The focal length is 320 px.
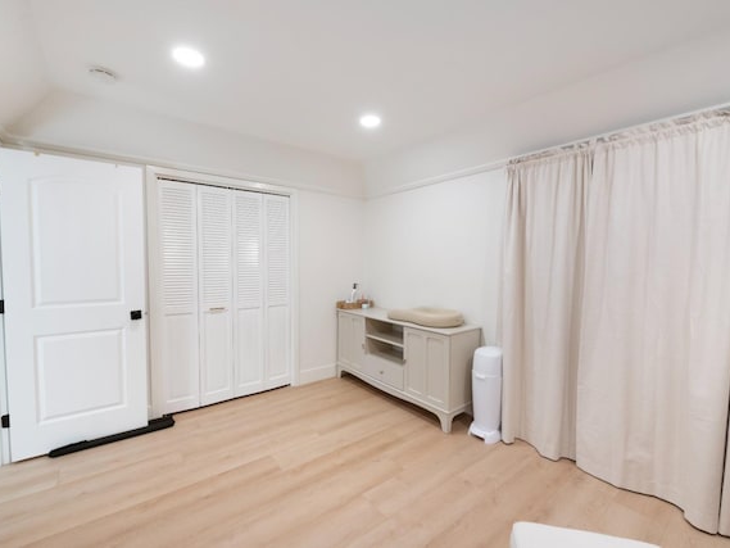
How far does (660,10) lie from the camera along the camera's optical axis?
1.52 meters

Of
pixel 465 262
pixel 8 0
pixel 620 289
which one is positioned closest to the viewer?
pixel 8 0

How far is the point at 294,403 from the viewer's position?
3.17 m

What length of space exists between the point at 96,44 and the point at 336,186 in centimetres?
236

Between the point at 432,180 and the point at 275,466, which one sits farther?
the point at 432,180

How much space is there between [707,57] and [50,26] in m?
3.43

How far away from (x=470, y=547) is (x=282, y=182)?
10.7 ft

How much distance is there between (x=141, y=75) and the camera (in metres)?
2.11

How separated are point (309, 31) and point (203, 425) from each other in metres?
2.98

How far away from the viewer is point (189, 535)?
1623 mm

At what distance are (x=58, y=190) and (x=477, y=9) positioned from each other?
2904mm

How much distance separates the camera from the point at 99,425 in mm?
2453

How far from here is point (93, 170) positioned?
239 centimetres

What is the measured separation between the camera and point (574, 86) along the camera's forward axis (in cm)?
210

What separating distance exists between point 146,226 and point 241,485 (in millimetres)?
2149

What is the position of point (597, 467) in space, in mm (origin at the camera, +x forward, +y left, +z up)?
(2109, -1508, -1261)

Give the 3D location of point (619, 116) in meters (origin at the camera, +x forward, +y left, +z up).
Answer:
(2.06, -1.61, 1.00)

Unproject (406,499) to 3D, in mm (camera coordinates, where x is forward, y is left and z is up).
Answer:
(1901, -240, -1334)

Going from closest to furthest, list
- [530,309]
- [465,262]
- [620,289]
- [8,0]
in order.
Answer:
[8,0] → [620,289] → [530,309] → [465,262]

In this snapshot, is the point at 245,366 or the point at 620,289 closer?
the point at 620,289

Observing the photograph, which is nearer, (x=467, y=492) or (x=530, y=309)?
(x=467, y=492)

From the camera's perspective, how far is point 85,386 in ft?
7.90

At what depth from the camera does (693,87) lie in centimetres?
177
